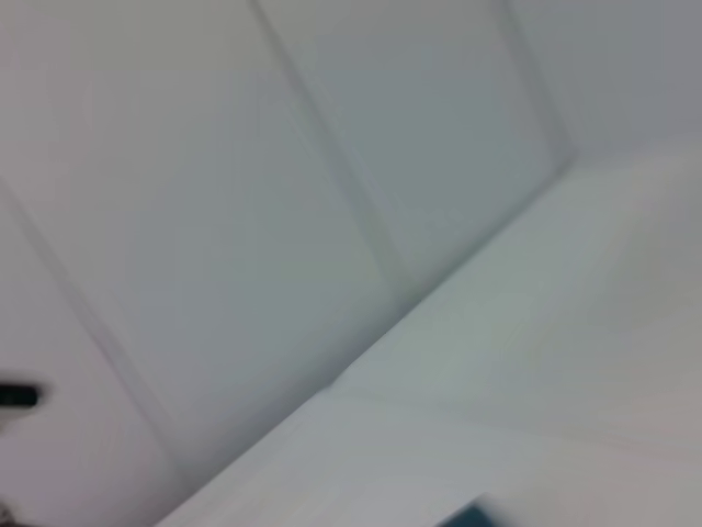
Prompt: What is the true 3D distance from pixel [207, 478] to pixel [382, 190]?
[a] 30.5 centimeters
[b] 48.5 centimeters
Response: b

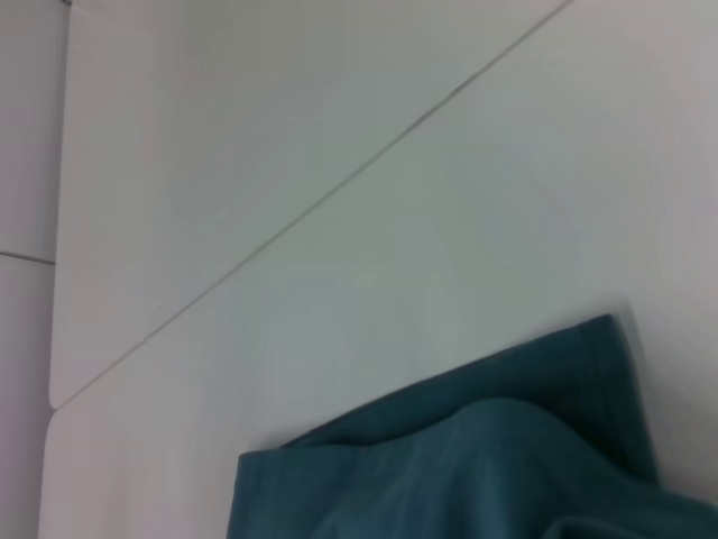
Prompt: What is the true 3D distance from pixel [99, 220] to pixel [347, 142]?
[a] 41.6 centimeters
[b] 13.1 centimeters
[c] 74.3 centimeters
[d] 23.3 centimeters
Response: a

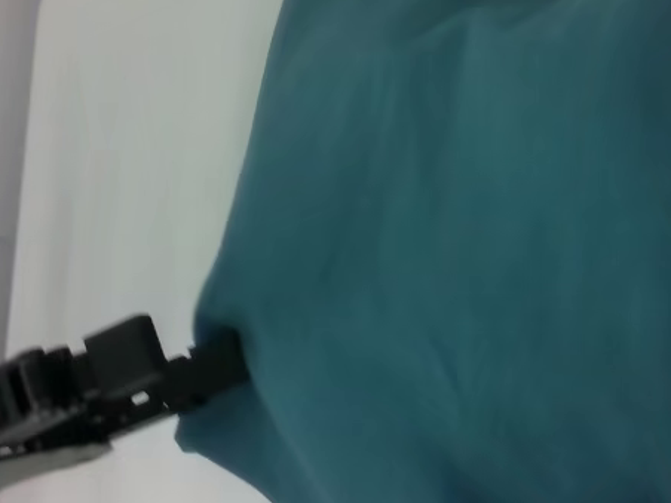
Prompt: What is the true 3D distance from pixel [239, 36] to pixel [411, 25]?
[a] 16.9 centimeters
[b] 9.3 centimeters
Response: a

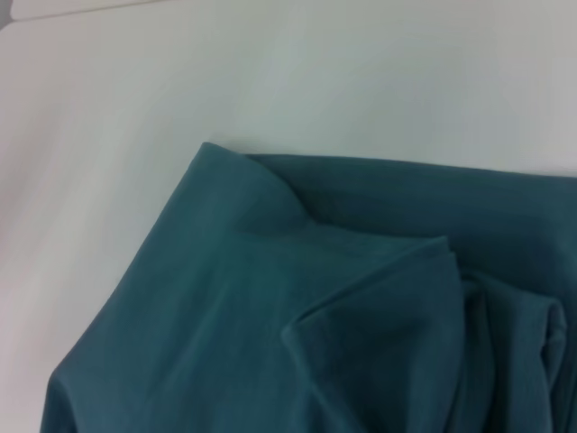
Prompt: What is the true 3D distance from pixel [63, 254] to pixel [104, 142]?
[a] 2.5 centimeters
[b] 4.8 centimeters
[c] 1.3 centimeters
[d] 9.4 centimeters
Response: d

